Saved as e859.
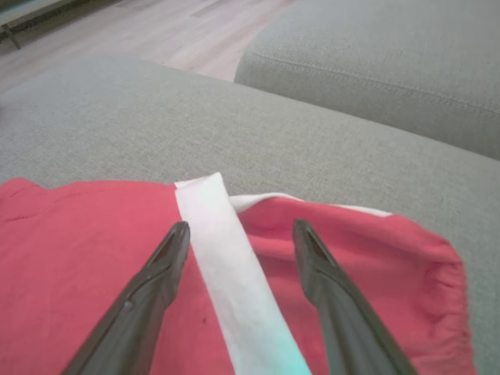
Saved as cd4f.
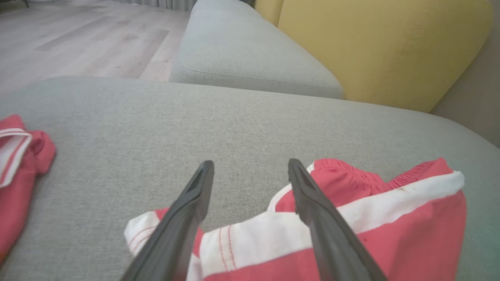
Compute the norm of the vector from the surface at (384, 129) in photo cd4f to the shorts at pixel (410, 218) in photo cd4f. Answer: 24.3 cm
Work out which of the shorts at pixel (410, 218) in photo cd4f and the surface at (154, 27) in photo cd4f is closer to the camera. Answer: the shorts at pixel (410, 218) in photo cd4f
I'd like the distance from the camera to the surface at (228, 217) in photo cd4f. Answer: 16.8 cm
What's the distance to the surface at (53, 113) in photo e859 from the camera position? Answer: 28.3 cm
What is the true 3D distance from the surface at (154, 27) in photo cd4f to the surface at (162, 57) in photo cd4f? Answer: 92.0 cm
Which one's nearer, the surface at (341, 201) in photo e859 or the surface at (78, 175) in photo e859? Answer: the surface at (341, 201) in photo e859
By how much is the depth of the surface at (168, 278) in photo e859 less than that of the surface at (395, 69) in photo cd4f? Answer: 46.6 cm
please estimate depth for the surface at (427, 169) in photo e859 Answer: 20.2 cm
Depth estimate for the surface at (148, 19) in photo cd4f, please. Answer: 219.6 cm
